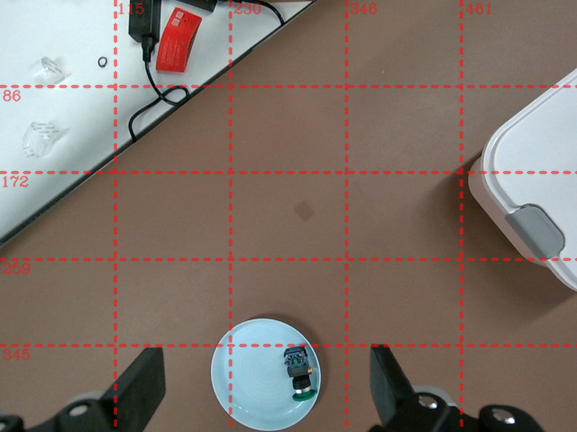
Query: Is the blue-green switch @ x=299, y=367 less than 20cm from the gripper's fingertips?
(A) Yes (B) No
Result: B
